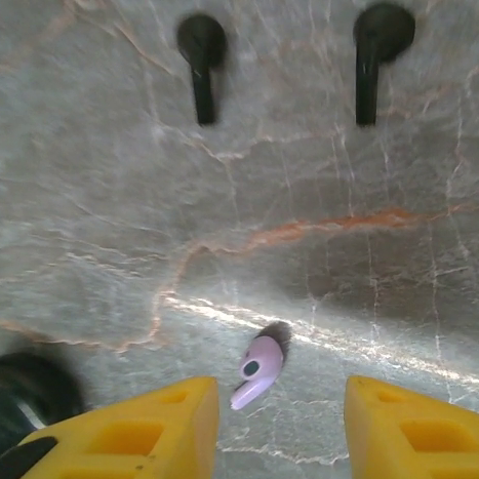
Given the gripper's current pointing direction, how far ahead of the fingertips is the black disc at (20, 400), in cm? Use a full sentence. The gripper's remaining advance to be level with the black disc at (20, 400) is 4.3 centimeters.
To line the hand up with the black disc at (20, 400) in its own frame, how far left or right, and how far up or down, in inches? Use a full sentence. The in-plane displacement from the gripper axis to the black disc at (20, 400) amounts to 4.0 inches left and 1.9 inches down.
